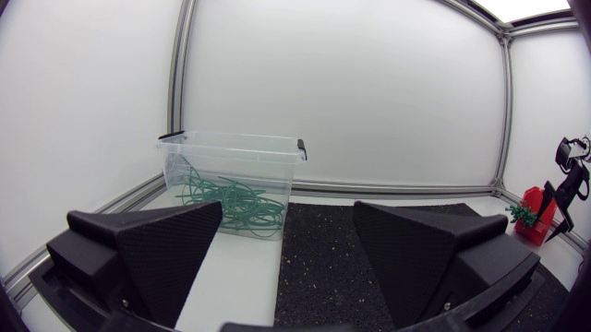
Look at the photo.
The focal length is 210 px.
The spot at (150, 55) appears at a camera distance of 17.1 inches.
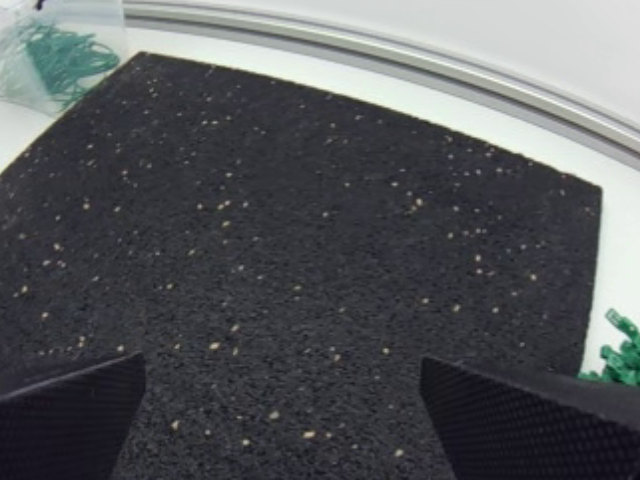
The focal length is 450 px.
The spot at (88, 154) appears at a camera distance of 17.1 inches.
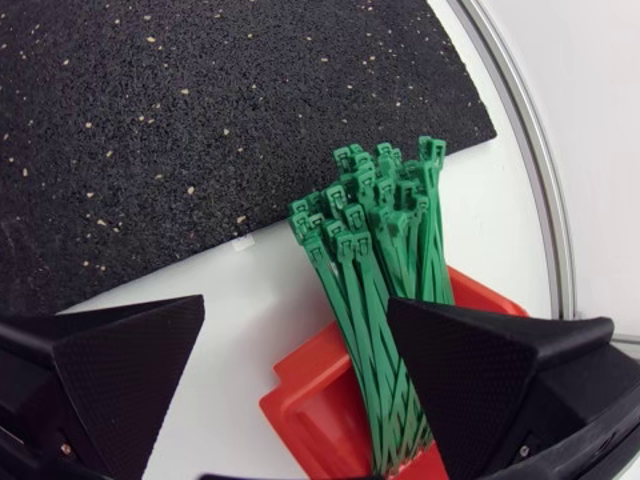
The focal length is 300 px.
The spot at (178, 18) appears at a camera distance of 6.8 inches.
